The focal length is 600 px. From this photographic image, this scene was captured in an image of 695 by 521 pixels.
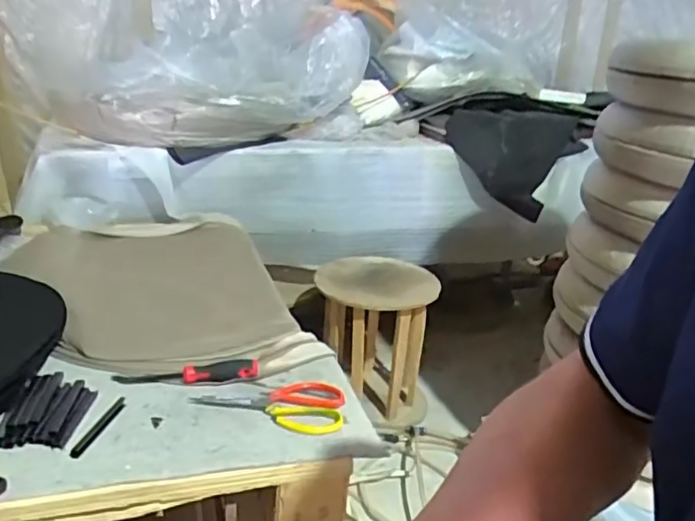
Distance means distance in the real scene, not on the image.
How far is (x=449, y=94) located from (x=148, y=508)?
136.6cm

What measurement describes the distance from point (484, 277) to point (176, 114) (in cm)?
100.0

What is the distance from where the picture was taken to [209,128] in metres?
1.416

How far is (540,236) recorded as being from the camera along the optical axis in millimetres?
1791

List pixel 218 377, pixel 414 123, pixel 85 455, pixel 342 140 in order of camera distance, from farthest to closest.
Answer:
pixel 414 123, pixel 342 140, pixel 218 377, pixel 85 455

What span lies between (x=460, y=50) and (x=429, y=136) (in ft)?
0.773

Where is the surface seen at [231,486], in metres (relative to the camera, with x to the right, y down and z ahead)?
(-0.131, 0.255, 0.674)

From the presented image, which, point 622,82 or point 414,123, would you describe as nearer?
point 622,82

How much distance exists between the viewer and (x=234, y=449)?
2.311 feet

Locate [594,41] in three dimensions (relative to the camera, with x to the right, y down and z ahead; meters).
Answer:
(0.927, -0.821, 2.240)

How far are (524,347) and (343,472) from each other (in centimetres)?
131.1

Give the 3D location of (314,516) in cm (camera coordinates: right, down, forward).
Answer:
(-4.0, 31.0, 72.3)

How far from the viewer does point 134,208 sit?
1481mm

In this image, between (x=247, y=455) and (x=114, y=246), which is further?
(x=114, y=246)

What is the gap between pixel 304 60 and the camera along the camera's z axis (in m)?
1.358

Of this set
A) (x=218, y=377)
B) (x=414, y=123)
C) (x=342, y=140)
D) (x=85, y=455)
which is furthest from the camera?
(x=414, y=123)

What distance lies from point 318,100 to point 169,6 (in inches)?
25.92

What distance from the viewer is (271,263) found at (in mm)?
1659

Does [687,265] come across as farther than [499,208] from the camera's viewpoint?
No

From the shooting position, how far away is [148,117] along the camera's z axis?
139.3 centimetres

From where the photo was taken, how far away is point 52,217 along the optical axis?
1424 mm

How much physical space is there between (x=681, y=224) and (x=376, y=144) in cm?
128.2

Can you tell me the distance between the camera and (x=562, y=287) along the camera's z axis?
3.895ft
